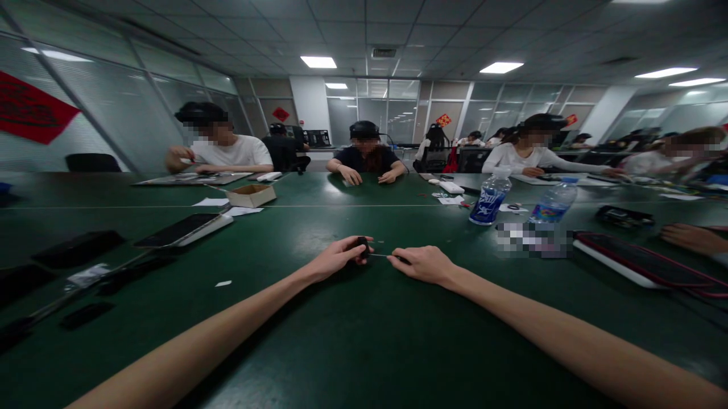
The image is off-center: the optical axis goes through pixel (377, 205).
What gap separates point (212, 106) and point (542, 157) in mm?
2187

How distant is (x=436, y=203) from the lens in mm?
708

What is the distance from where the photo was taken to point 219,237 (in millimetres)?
492

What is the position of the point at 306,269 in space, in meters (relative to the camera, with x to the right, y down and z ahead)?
(-0.117, 0.139, 0.290)

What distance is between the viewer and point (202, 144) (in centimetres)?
127.8

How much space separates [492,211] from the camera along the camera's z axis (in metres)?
0.517

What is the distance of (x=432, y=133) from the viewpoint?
7.996ft

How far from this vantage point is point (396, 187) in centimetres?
93.6

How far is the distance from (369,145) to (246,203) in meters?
0.817

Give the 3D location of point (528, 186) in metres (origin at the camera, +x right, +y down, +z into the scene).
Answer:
(0.875, -0.148, 1.027)

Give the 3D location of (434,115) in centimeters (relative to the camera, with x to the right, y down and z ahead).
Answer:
(185.1, -386.1, 571.8)

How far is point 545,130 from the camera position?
119.9 centimetres

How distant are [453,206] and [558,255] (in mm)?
358

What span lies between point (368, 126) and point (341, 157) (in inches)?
12.16

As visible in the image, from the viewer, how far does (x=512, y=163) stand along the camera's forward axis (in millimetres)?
1366

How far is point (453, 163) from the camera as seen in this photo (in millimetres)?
2388

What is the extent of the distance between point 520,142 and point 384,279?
1.590m

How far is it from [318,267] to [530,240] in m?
0.683
